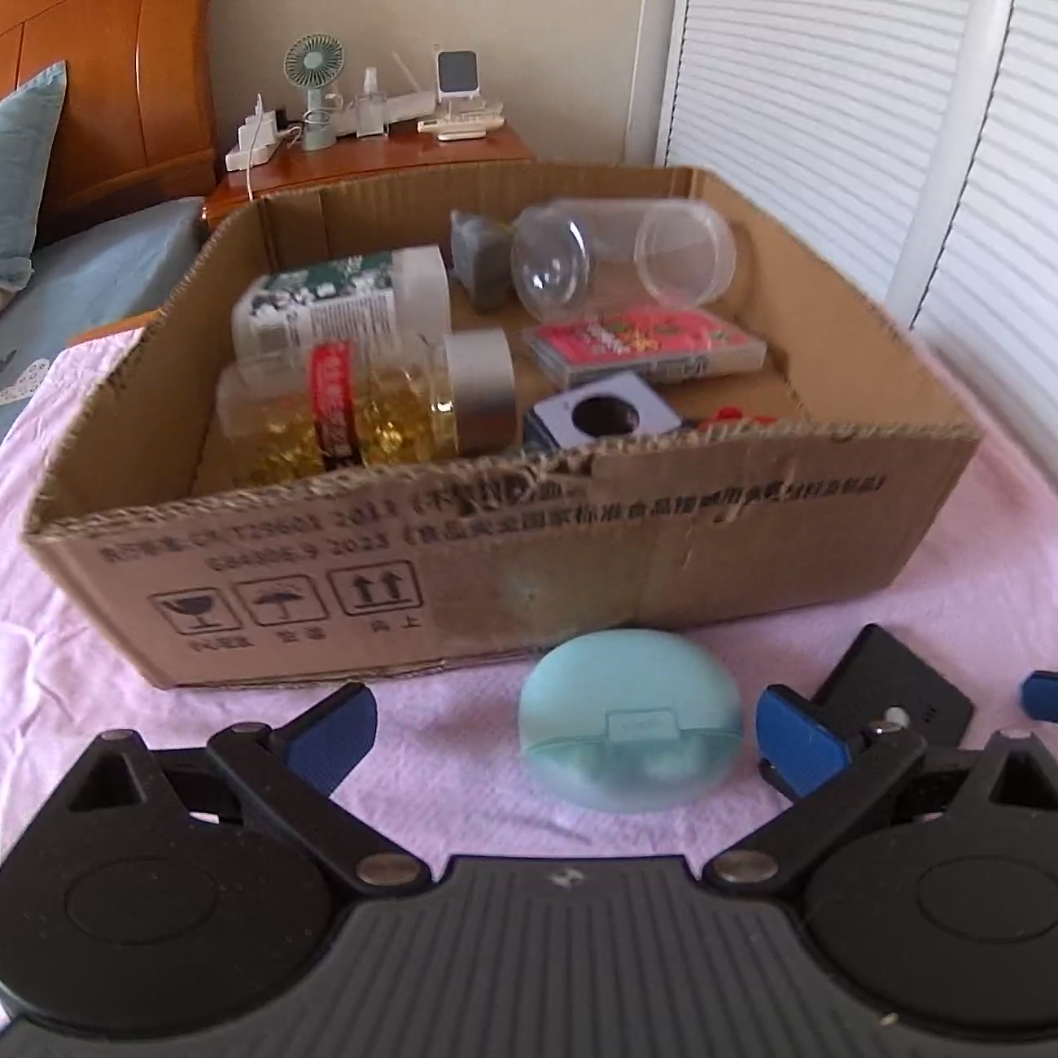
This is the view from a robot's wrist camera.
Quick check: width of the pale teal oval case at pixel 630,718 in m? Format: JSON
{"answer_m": 0.056}
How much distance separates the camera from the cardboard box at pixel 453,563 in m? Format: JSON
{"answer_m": 0.133}
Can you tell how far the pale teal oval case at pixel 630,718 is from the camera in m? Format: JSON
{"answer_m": 0.142}
